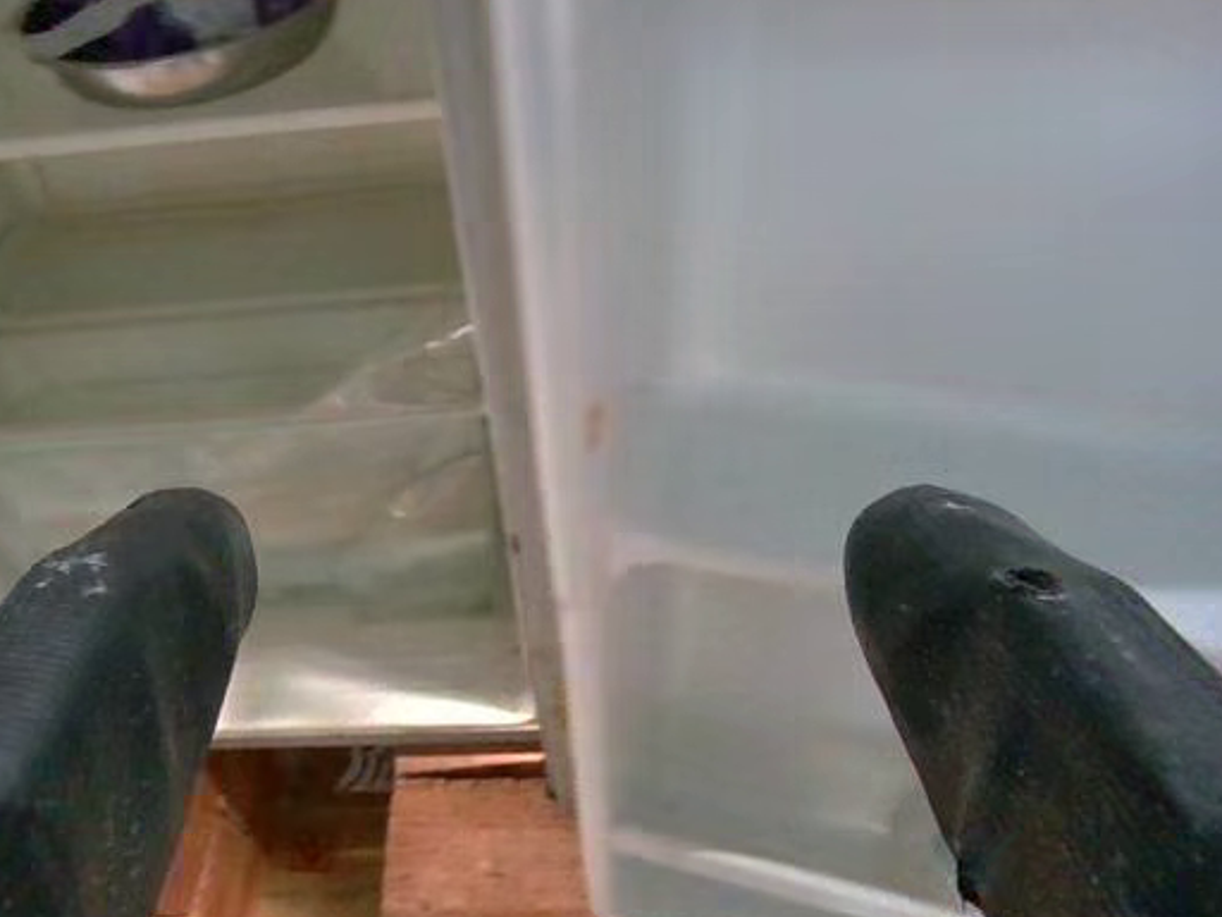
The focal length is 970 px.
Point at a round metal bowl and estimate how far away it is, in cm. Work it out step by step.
Pixel: (215, 70)
Endpoints: (80, 94), (332, 13)
Size in the image = √((332 - 80)² + (94 - 13)²) = 265 px
Physical size ≈ 12.2 cm
Distance = focal length · physical size / size in the image = 970 · 12.2 / 265 = 44.7 cm
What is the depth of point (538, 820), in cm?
69.0
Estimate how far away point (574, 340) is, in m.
0.236
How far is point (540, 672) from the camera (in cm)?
53.5
